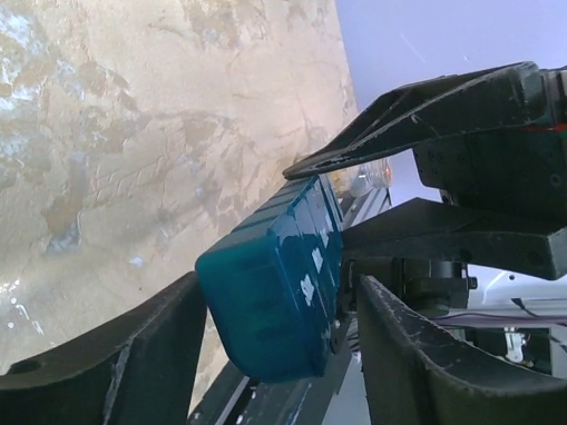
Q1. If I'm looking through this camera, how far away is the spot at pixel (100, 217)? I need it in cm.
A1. 23.6 centimetres.

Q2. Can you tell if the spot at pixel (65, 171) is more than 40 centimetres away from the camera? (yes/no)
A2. No.

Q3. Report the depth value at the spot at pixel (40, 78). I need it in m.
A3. 0.212 metres.

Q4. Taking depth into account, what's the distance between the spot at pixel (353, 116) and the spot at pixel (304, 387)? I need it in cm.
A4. 41.8 centimetres.

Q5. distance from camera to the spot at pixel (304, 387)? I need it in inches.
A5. 16.5 inches.

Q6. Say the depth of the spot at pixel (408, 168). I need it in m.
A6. 0.764 metres.

